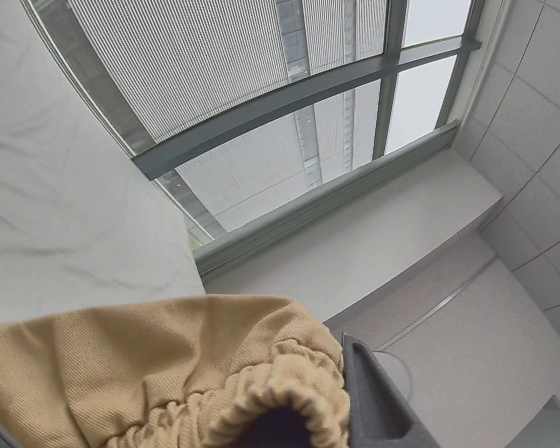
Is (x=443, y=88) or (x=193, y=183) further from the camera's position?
(x=443, y=88)

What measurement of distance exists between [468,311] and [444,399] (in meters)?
0.955

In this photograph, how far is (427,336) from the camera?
7.410 ft

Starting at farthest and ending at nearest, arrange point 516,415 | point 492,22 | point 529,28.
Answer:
1. point 516,415
2. point 492,22
3. point 529,28

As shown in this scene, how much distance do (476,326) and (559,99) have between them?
2.286 meters

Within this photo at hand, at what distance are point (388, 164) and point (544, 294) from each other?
7.561ft

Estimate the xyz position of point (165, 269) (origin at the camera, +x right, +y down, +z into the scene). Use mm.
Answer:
(-461, 183, 1025)

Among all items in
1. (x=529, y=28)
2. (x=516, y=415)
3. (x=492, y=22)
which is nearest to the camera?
(x=529, y=28)

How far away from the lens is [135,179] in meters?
1.133

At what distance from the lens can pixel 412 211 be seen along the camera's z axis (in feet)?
6.983

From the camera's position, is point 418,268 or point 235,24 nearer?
point 235,24

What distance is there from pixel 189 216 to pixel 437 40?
7.255ft

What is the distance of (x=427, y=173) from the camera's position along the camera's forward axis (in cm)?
225.2

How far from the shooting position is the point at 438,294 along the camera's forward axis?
239.8 centimetres

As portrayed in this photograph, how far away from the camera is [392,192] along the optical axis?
2239 mm

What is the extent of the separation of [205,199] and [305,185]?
768mm

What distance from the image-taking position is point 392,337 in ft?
7.653

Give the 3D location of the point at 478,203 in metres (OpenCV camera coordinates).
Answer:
(1.870, -0.175, 2.018)

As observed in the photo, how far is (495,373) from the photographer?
190.1 cm

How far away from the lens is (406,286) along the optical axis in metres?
2.502

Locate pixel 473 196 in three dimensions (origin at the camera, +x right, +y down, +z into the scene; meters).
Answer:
(1.844, -0.243, 2.058)

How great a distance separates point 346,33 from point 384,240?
158.2 cm

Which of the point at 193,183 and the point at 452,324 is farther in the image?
the point at 452,324
